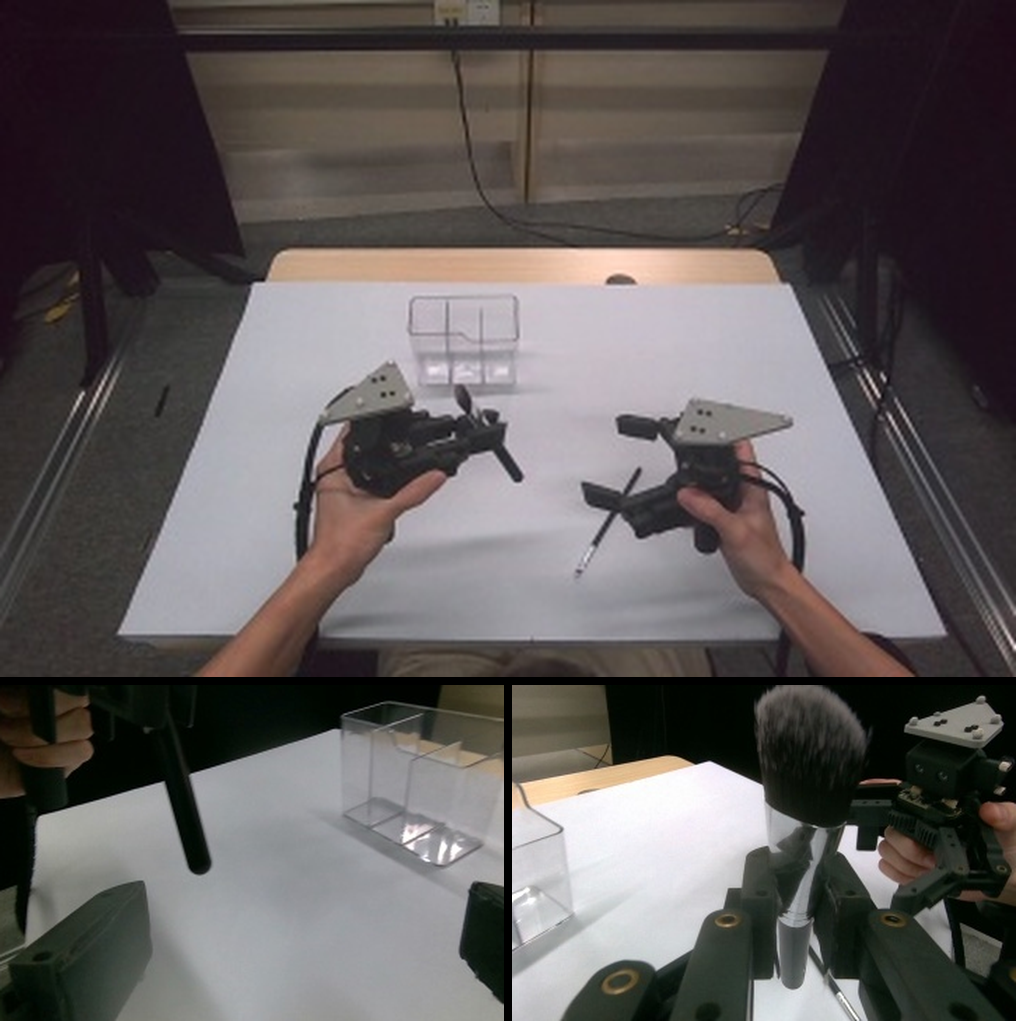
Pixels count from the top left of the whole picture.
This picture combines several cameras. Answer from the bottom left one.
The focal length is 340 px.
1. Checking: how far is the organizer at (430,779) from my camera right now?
About 24.7cm.
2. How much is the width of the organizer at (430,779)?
About 13.0cm.
